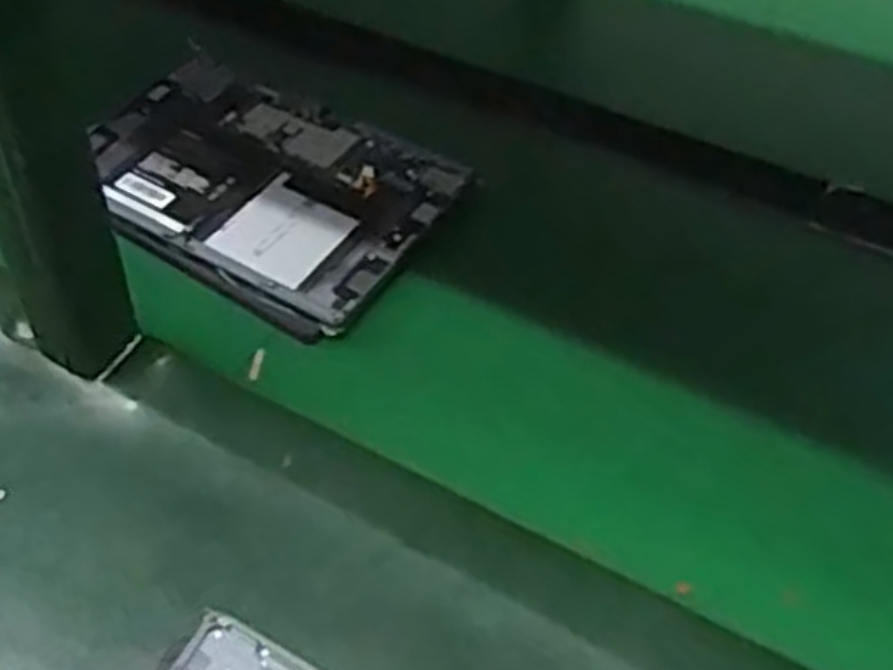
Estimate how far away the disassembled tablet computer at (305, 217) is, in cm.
70.0
